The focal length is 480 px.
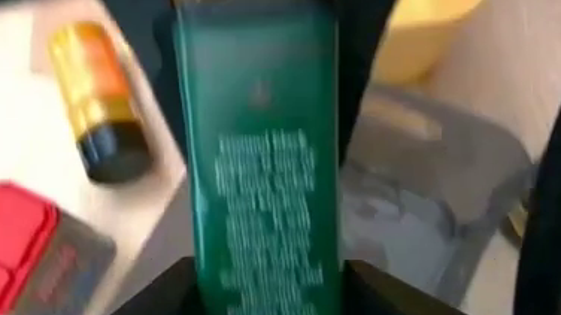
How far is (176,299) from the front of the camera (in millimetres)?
79

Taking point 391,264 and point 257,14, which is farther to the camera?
point 391,264

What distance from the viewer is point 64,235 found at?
0.802 feet

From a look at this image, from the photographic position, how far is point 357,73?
11.3cm

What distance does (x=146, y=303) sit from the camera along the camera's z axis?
0.076 metres

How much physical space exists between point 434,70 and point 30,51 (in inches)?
12.21

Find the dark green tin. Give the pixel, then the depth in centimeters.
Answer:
(267, 209), 8.9 centimeters

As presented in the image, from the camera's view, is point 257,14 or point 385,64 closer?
point 257,14

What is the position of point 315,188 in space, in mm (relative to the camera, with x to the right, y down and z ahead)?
(6, 6, 89)

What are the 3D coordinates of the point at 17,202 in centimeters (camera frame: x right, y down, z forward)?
(-13.7, 2.3, 23.5)

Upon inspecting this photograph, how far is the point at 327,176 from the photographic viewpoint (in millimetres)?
90

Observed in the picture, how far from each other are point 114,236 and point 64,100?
0.096m

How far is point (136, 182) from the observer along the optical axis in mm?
325

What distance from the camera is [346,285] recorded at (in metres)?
0.099

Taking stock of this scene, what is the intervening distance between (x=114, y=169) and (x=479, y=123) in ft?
0.678

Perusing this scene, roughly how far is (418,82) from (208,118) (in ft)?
0.889

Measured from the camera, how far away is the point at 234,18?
88 millimetres

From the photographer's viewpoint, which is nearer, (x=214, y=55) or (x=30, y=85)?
(x=214, y=55)
